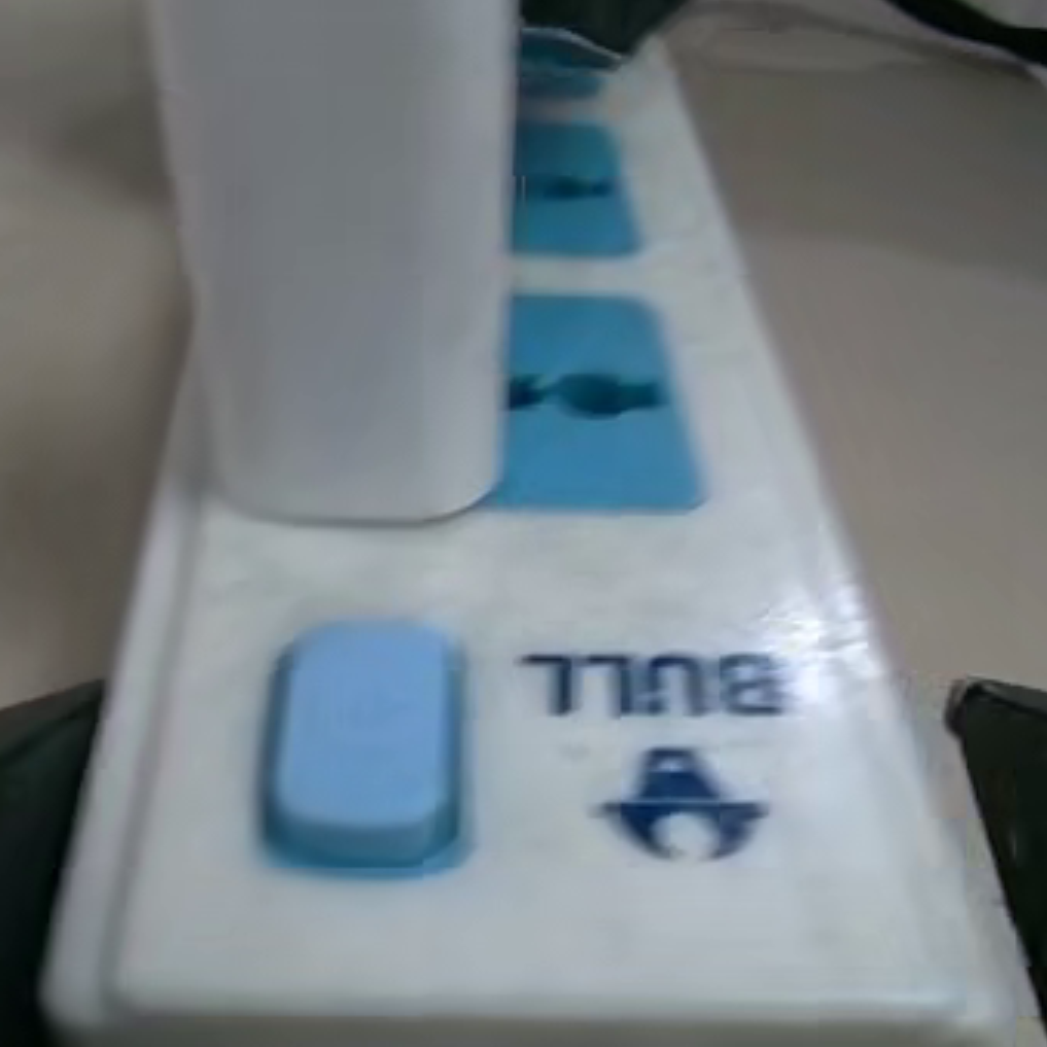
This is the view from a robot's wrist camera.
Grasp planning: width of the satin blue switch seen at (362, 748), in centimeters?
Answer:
roughly 1.3 centimeters
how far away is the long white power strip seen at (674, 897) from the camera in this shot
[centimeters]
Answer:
The long white power strip seen at (674, 897) sits about 7.8 centimeters away.
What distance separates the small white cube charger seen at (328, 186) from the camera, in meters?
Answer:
That's 0.082 meters.
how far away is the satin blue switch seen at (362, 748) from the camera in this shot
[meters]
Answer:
Looks like 0.080 meters.
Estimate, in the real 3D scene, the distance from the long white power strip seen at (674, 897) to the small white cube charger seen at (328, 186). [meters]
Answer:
roughly 0.052 meters
